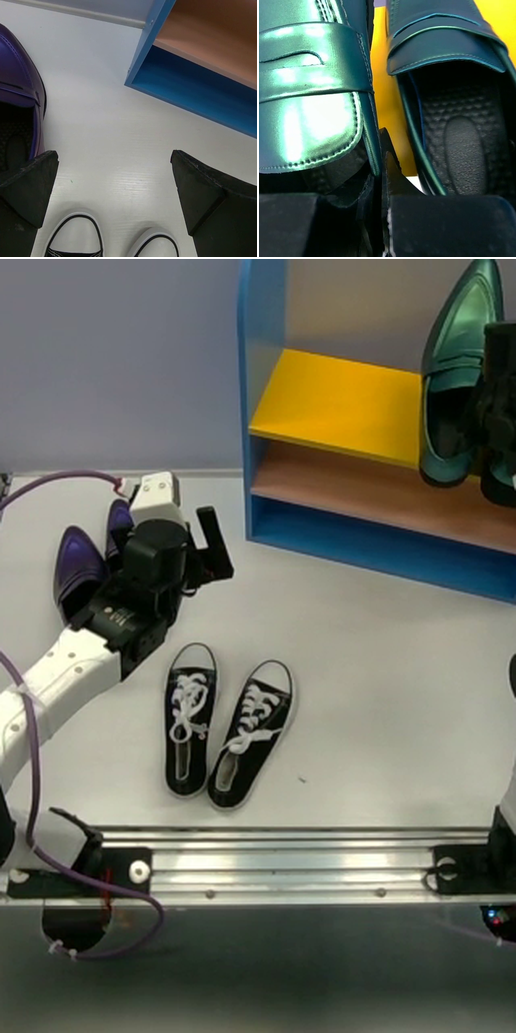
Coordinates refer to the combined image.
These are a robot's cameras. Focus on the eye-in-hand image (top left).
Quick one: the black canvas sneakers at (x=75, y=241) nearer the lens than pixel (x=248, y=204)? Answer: No.
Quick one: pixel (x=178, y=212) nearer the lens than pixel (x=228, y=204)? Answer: No.
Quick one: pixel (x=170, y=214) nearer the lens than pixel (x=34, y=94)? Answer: No.
